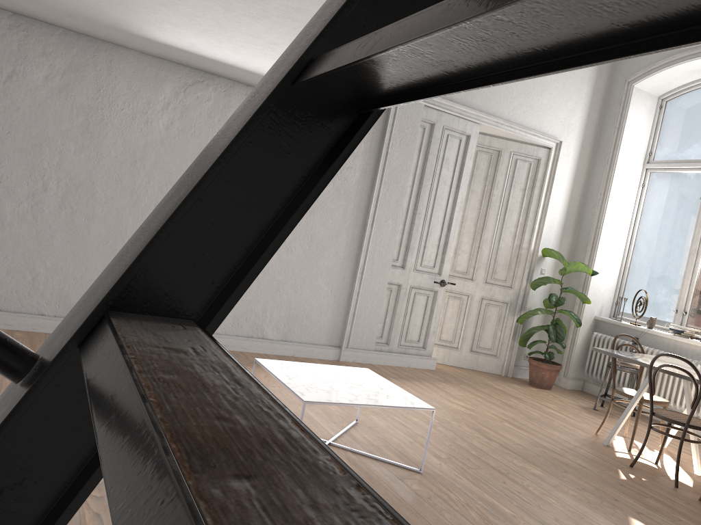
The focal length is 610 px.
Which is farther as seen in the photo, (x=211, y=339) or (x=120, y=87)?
(x=120, y=87)

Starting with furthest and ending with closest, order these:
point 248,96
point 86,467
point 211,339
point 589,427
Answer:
point 589,427
point 248,96
point 86,467
point 211,339

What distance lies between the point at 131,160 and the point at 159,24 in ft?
4.54

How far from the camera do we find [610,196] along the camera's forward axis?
288 inches

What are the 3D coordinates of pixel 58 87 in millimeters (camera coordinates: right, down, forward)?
(-2348, -1454, 4882)

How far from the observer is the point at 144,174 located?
526cm

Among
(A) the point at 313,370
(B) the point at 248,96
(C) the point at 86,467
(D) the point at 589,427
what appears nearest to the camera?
(C) the point at 86,467

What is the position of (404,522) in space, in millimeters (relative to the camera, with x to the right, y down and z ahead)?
(17, 82, 195)

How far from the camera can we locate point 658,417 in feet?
14.7

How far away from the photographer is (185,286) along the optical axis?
46 cm

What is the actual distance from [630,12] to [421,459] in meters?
3.82

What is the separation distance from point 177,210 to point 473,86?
0.22 metres

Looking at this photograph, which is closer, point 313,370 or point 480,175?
point 313,370

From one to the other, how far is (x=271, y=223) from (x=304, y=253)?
18.2 ft

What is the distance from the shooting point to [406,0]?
51 cm

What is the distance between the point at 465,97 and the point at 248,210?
656 centimetres

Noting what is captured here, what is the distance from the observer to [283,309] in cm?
600

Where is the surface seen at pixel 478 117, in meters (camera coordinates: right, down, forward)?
(1.42, -1.67, 6.73)

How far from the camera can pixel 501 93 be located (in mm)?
6838

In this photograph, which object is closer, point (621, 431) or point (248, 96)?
point (248, 96)

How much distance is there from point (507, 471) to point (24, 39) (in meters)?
4.79

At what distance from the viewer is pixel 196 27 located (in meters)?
4.10

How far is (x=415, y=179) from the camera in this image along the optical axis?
652cm
